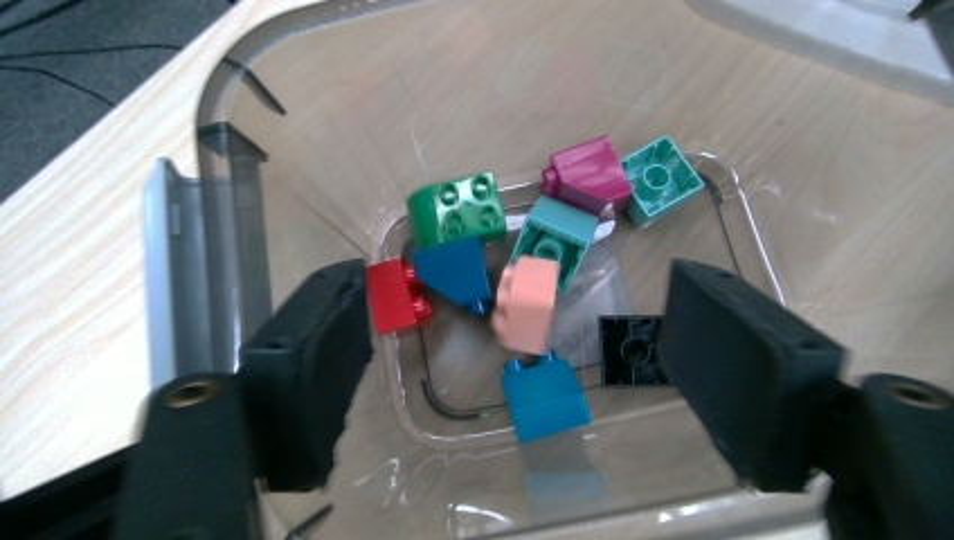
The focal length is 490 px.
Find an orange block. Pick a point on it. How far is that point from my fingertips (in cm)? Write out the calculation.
Where the fingertips would meet: at (518, 302), depth ~ 11.4 cm
Orange block: at (520, 320), depth ~ 22.3 cm
Forward = object depth - fingertip depth = 22.3 - 11.4 = 10.9 cm
Right of the fingertips ~ 1.1 cm
Down from the fingertips ~ 1.6 cm
Total distance = sqrt(forward**2 + right**2 + down**2) = sqrt(10.9**2 + 1.1**2 + 1.6**2) = 11.1 cm
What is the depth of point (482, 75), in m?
0.24
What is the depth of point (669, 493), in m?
0.23
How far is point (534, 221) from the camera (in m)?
0.23
